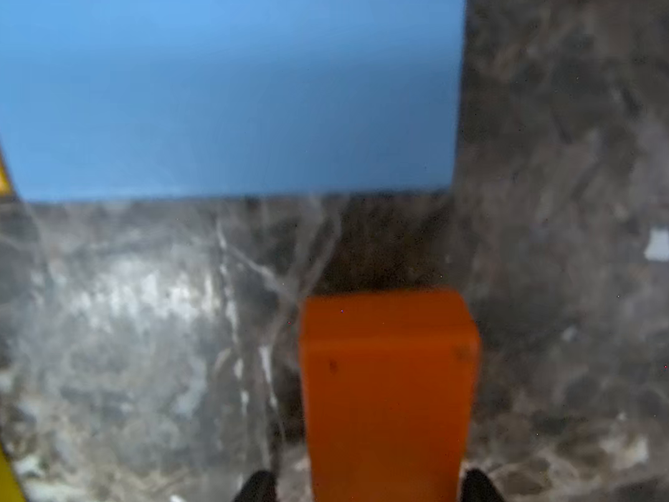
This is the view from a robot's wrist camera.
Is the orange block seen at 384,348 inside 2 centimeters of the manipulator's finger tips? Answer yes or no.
no

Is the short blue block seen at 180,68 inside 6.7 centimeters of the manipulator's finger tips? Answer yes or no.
no

